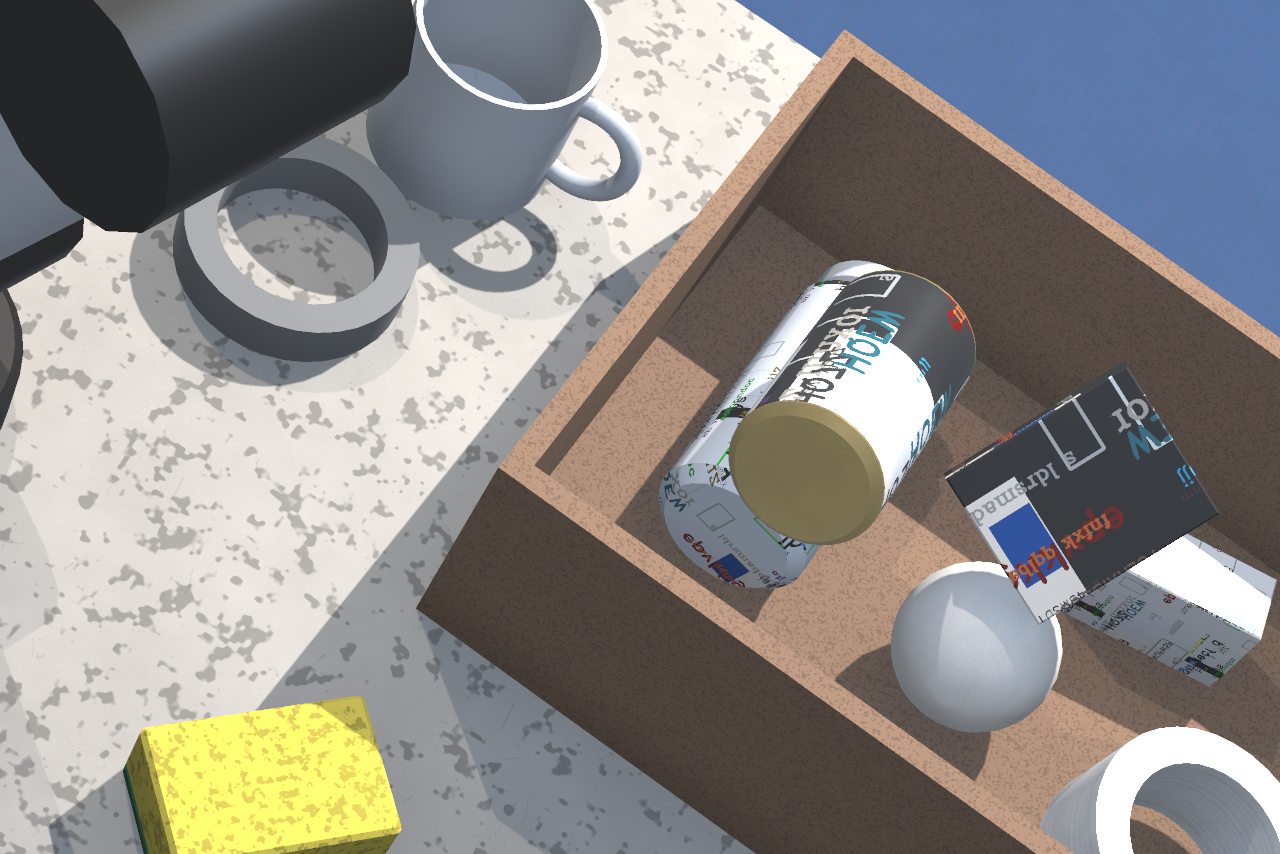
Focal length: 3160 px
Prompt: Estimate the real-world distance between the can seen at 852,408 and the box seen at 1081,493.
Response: About 0.12 meters

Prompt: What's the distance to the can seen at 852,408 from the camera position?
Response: About 1.24 meters

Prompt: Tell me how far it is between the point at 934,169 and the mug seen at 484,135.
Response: About 0.20 meters

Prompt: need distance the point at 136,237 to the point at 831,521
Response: About 0.34 meters

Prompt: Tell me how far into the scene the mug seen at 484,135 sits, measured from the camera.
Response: About 1.38 meters

